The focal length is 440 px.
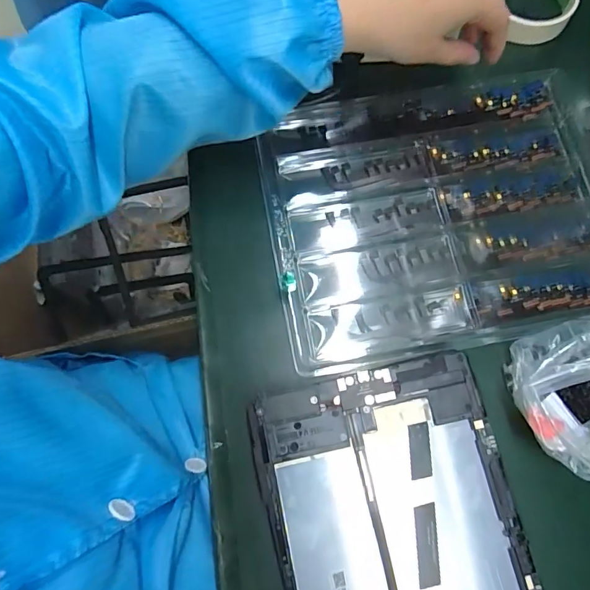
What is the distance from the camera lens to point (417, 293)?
0.333m

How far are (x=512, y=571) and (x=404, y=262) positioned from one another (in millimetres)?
218

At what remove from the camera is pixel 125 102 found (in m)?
0.273

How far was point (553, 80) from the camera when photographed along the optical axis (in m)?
0.378

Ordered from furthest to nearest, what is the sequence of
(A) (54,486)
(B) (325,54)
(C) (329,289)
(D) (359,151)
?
(D) (359,151) → (C) (329,289) → (B) (325,54) → (A) (54,486)

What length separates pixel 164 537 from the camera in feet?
1.069

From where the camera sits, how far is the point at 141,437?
34.7 cm

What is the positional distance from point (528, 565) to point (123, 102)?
14.67 inches

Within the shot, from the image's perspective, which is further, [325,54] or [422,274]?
[422,274]

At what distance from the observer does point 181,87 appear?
11.14 inches

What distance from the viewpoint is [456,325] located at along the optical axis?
322 mm

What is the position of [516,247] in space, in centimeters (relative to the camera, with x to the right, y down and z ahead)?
(17.8, -3.8, 34.4)

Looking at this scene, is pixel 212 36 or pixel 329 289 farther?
pixel 329 289

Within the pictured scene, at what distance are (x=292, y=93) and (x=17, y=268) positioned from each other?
1.611ft

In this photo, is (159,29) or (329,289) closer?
(159,29)

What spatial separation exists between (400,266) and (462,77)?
0.594ft

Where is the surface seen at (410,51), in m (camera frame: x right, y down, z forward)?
(0.081, -0.170, 0.308)

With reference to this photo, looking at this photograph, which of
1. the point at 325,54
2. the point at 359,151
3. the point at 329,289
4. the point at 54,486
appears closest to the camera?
the point at 54,486

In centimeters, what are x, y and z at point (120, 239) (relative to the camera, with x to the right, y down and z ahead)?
(-29.1, -9.2, 75.6)

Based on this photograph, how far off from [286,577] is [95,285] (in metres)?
0.529

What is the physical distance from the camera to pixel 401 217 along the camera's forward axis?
352mm

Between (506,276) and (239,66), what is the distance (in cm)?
24.2

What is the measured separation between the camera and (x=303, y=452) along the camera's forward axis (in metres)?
0.280
